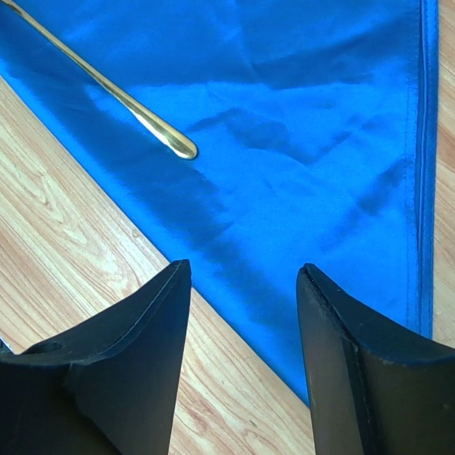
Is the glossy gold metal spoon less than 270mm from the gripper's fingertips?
yes
